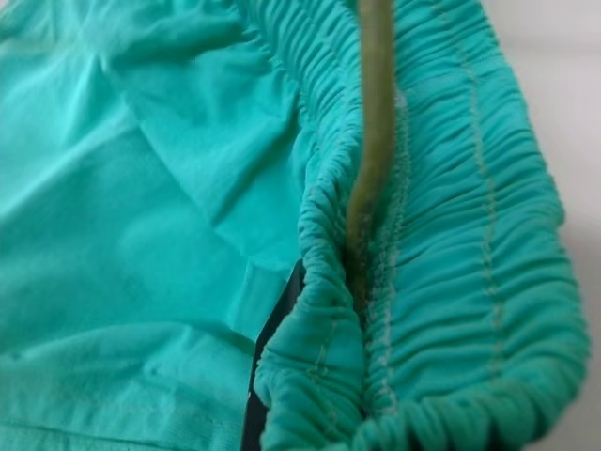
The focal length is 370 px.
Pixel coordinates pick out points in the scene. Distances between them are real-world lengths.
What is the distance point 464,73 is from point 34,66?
0.578ft

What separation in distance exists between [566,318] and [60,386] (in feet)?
0.45

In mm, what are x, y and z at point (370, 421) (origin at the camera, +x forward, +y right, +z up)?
(65, 13, -35)

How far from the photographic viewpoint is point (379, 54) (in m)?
0.07

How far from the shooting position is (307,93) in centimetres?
10.2

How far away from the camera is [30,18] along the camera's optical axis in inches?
6.43

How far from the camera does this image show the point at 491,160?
0.08 metres

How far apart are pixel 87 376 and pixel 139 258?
3.9 centimetres

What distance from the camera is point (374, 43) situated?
6.7cm

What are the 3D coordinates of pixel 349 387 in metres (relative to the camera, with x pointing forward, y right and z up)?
(0.067, 0.010, -0.029)

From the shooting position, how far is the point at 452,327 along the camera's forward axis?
0.07 metres

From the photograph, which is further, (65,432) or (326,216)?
(65,432)

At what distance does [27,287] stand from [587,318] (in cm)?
20.8

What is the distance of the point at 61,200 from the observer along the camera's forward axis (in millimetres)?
140

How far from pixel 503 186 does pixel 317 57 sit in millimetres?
55

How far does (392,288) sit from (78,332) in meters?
0.11

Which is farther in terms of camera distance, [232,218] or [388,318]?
[232,218]

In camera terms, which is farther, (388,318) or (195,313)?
(195,313)

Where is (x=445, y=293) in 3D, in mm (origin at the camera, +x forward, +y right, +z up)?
(71, 29, -13)

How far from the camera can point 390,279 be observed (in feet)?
0.24

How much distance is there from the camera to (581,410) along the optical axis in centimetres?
13.0
